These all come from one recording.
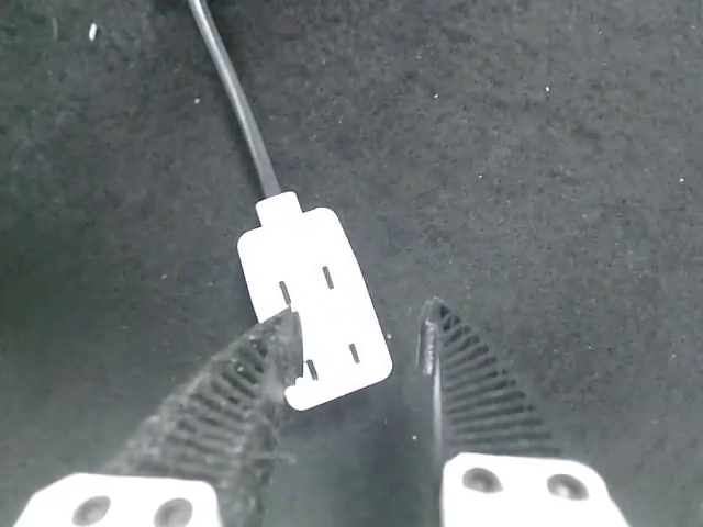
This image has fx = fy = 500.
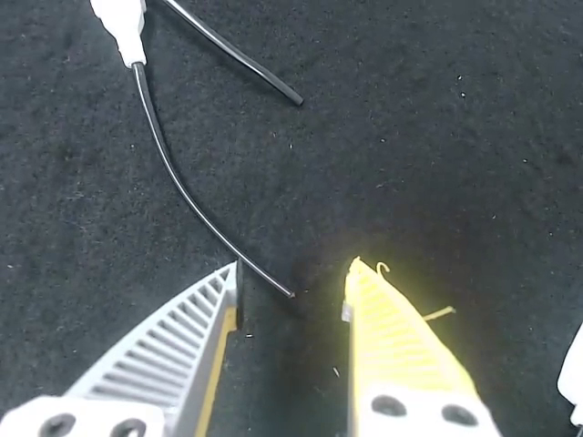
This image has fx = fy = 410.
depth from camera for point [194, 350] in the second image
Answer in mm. Along the camera's viewing axis, point [194, 350] in the second image is 93 millimetres out.
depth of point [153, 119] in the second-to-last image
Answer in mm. The estimated depth of point [153, 119] in the second-to-last image from the camera is 144 millimetres.
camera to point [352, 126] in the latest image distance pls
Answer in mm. Along the camera's viewing axis, point [352, 126] in the latest image is 195 millimetres out.
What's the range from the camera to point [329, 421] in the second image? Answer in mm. The camera sees point [329, 421] in the second image at a depth of 152 millimetres.
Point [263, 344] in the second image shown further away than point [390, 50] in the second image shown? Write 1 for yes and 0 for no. 0
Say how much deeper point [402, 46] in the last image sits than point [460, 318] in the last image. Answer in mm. From the camera, point [402, 46] in the last image is more distant than point [460, 318] in the last image by 43 millimetres.
